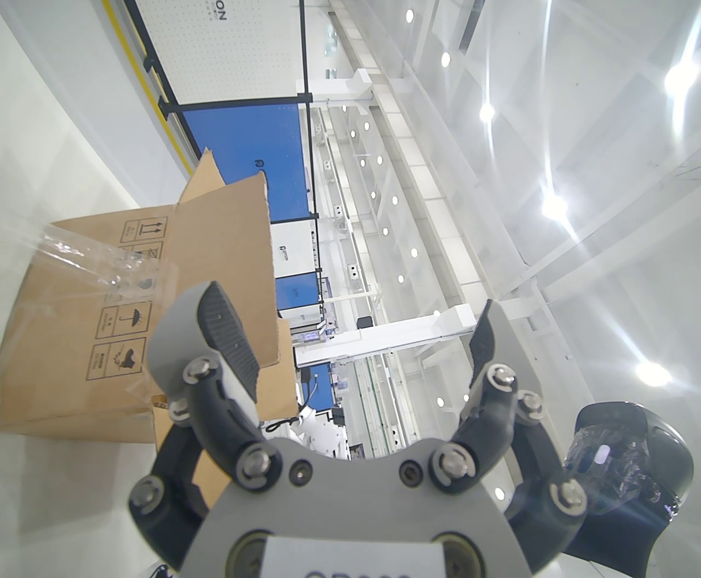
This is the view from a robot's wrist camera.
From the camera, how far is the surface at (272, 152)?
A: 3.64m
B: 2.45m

B

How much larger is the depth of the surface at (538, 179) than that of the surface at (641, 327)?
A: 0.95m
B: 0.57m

A

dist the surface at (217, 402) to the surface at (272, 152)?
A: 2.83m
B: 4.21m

A

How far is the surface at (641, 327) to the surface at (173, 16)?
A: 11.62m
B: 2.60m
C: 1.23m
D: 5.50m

D

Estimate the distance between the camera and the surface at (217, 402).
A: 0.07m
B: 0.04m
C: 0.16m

A

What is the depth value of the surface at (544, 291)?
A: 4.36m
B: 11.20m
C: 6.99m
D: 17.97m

A

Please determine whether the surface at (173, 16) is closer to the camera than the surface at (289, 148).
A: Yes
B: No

A

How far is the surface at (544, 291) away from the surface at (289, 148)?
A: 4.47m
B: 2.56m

A

